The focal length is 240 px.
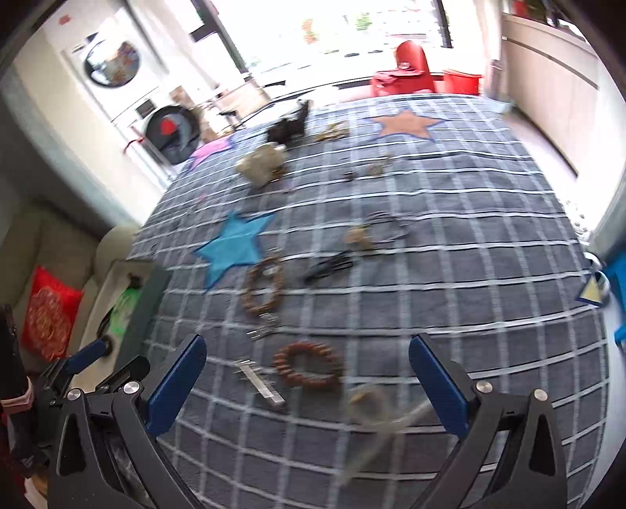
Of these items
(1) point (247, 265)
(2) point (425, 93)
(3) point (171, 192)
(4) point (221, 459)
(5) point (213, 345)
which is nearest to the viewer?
(4) point (221, 459)

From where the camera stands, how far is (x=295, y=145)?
0.392 m

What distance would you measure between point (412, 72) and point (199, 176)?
152.2 cm

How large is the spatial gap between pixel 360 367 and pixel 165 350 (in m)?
0.230

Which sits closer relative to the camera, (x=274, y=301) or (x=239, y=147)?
(x=274, y=301)

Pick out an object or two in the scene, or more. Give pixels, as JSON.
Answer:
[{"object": "bead bracelet", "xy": [307, 364]}, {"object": "clear clip", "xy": [262, 386]}]

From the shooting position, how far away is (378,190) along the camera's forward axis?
0.264 meters

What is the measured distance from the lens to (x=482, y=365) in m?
0.136

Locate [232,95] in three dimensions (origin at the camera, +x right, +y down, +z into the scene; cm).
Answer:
(-52.8, -124.1, 135.3)

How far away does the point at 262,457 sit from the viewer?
0.153 metres

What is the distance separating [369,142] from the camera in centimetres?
32.5

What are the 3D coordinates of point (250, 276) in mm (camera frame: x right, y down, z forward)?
(-60, 9, 259)

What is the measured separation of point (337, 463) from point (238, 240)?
0.882 feet

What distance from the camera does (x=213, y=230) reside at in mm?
334

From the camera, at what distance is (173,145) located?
1525 millimetres

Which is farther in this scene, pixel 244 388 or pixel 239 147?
pixel 239 147

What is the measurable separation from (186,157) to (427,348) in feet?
6.830

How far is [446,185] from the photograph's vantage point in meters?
0.234
